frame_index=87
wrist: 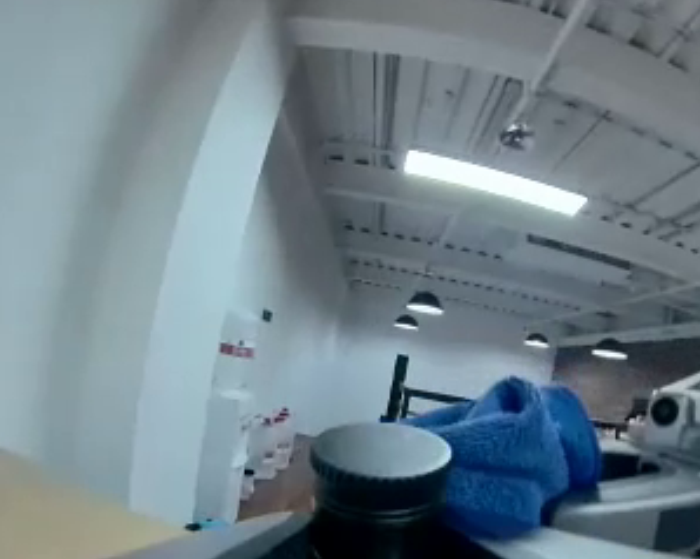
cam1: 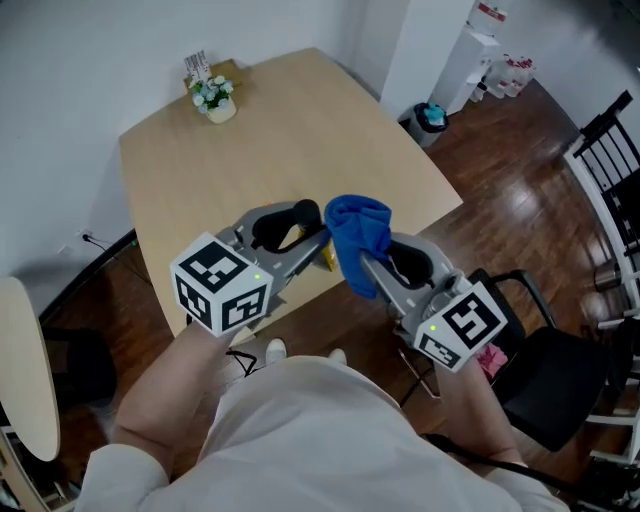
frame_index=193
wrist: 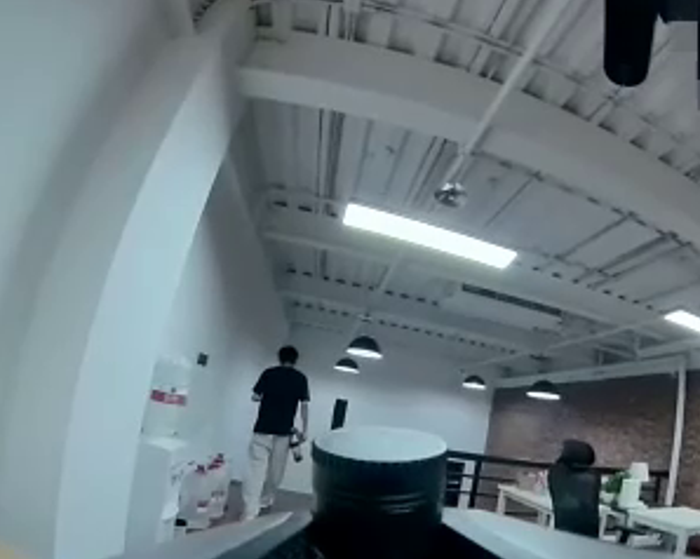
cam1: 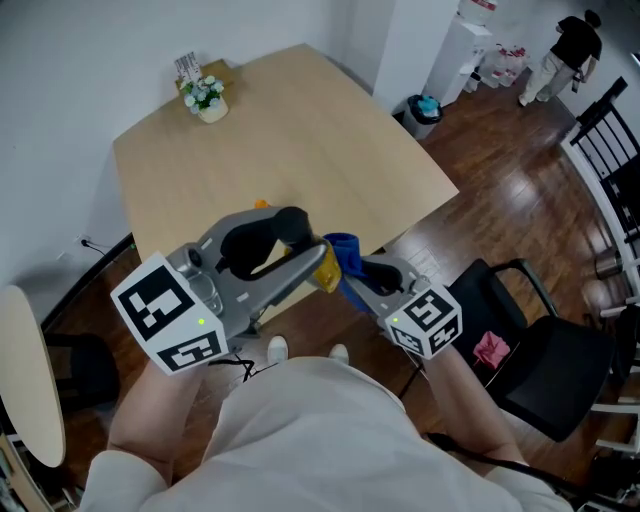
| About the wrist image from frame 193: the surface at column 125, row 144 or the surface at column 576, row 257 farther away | The surface at column 576, row 257 |
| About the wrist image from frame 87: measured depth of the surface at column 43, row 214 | 0.80 m |
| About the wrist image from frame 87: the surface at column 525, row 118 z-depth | 2.25 m |
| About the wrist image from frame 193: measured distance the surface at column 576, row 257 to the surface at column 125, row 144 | 3.58 m |
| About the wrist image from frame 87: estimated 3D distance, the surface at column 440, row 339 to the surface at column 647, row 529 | 4.56 m |
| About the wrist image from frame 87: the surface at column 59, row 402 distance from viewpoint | 0.90 m |
